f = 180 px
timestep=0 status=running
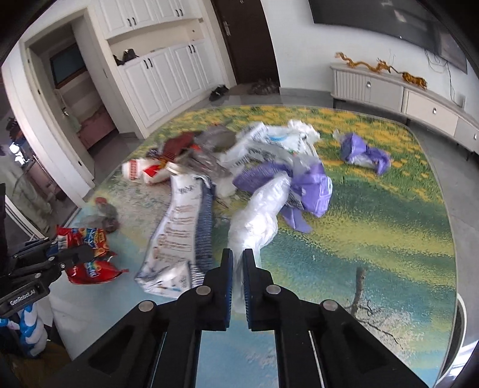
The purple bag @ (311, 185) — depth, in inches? 5.1 inches
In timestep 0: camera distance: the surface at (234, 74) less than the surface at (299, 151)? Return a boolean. False
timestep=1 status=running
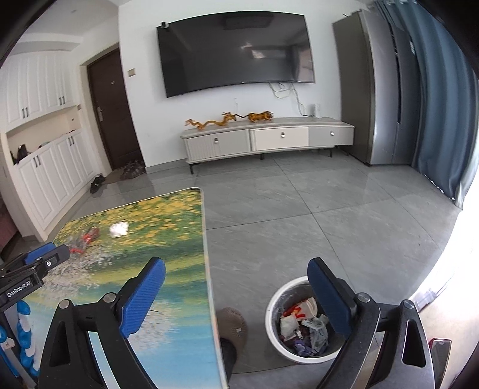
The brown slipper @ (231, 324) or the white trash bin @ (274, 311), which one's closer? The white trash bin
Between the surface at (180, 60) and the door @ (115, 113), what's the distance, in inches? 58.1 inches
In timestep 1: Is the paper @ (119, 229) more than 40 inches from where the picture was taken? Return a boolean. False
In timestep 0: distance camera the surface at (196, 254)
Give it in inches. 6.0 inches
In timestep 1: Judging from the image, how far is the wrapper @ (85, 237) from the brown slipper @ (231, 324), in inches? 22.5 inches
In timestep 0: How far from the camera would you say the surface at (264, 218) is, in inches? 5.1 inches
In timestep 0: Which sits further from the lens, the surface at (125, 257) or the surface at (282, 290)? The surface at (125, 257)
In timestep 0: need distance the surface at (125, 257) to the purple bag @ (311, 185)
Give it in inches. 8.3 inches
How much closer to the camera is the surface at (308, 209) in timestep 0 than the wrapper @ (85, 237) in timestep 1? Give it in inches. 9.1 inches
